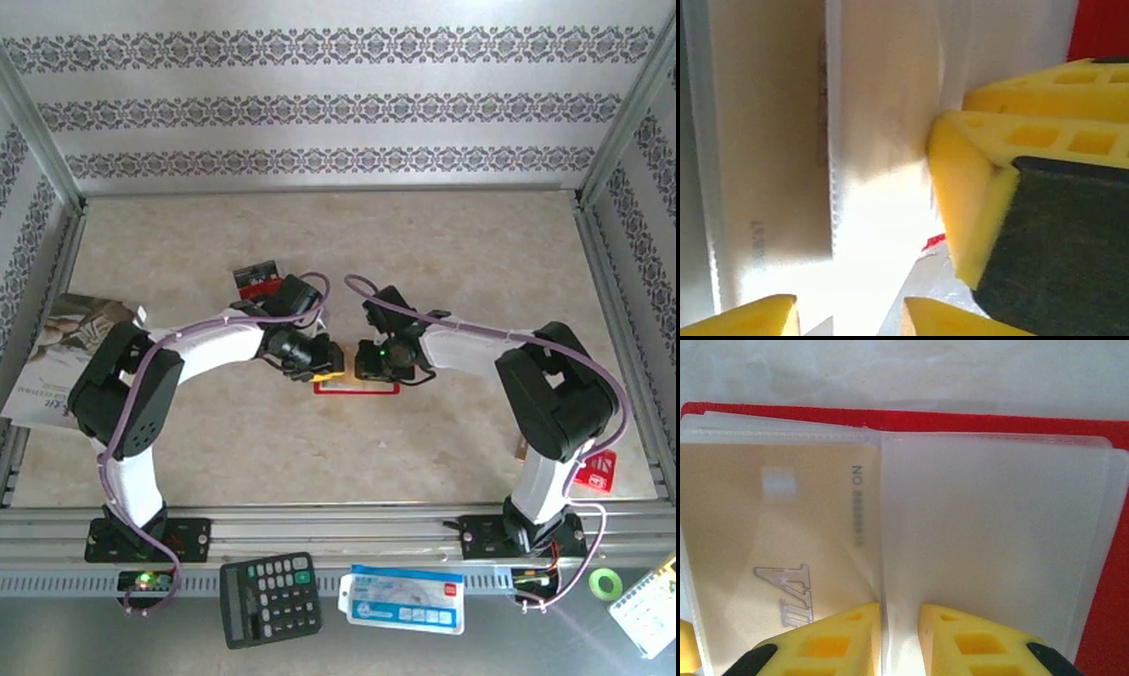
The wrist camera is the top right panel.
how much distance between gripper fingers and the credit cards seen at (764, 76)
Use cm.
Something like 4.8 cm.
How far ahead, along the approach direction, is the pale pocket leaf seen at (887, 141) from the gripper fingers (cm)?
About 3.8 cm along the axis.
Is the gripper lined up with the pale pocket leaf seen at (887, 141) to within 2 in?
yes
